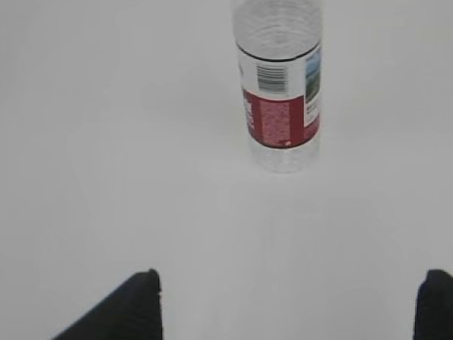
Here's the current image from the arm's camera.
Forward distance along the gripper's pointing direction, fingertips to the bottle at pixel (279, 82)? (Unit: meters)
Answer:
0.249 m
